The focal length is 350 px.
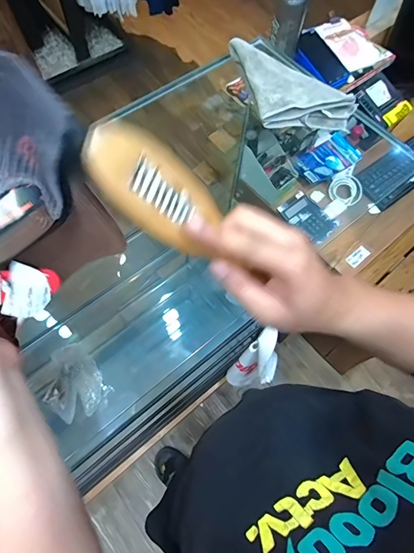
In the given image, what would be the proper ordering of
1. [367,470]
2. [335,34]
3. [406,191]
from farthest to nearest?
[406,191] > [335,34] > [367,470]

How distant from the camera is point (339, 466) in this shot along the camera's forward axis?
12.28 inches

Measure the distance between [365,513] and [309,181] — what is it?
3.063 ft

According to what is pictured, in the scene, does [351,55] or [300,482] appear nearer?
[300,482]

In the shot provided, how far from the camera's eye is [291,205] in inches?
40.03

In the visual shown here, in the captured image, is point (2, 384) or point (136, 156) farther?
point (2, 384)

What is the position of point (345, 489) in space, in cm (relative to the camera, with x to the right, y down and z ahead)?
(11.4, 17.5, 28.8)

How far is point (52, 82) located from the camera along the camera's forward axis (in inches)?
92.62

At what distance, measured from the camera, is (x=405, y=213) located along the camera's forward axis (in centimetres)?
111.1

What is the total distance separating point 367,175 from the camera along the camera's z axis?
3.516 ft

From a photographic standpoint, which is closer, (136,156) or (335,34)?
(136,156)

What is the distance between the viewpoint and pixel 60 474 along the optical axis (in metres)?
0.302

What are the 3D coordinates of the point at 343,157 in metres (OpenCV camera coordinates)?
(0.431, -0.376, 1.108)

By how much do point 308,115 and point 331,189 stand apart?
514 millimetres

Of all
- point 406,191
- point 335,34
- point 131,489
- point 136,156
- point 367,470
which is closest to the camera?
point 136,156

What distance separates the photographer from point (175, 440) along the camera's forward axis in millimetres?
1509

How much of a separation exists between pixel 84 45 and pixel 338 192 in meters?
2.268

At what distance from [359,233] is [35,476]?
99.9cm

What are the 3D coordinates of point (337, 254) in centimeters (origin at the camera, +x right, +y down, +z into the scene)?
(37.1, -6.1, 99.4)

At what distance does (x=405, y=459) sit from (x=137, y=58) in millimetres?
2708

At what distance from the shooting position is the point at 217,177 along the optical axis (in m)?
1.037

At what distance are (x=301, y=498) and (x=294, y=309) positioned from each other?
15.4 cm

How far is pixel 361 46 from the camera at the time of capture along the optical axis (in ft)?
3.171
